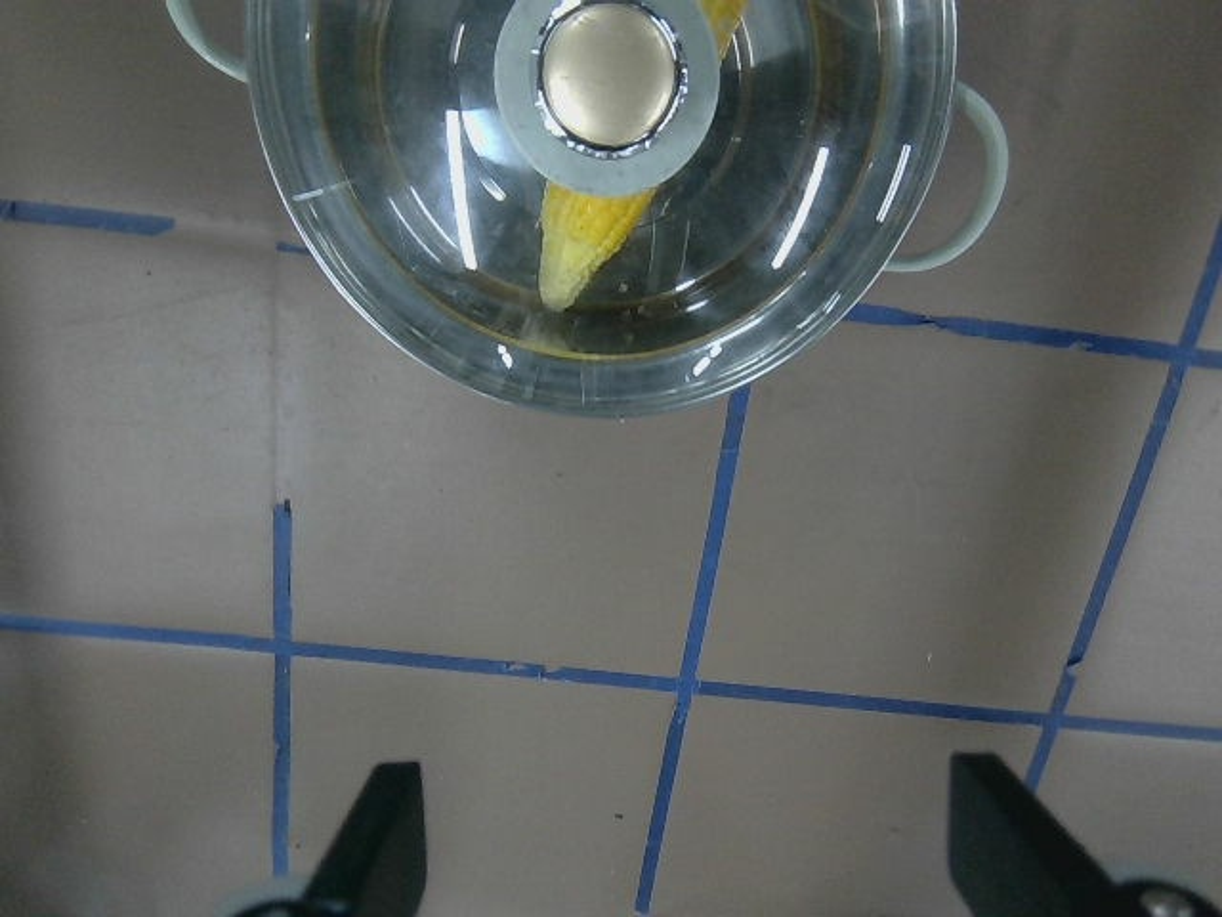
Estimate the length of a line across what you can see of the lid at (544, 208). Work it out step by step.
Actual size ≈ 22.4 cm
Opposite edges: (289, 208), (917, 208)
Size in pixels = 917 − 289 = 628 px
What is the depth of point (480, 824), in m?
0.578
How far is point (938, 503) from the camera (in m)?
0.509
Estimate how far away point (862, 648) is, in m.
0.541
